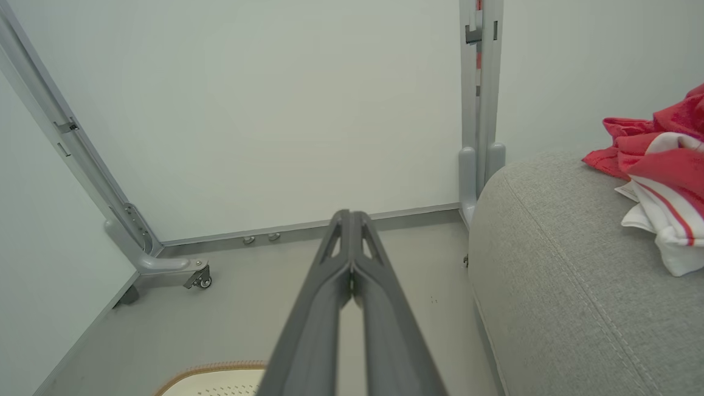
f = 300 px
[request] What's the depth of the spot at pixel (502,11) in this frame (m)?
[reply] 0.56m
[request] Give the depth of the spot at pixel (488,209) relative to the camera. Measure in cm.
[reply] 43cm
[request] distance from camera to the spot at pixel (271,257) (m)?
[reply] 0.86m
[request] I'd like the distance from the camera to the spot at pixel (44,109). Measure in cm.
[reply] 61cm
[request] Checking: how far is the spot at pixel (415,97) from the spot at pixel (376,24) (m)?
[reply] 0.17m
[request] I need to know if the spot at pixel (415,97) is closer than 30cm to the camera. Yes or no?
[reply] no
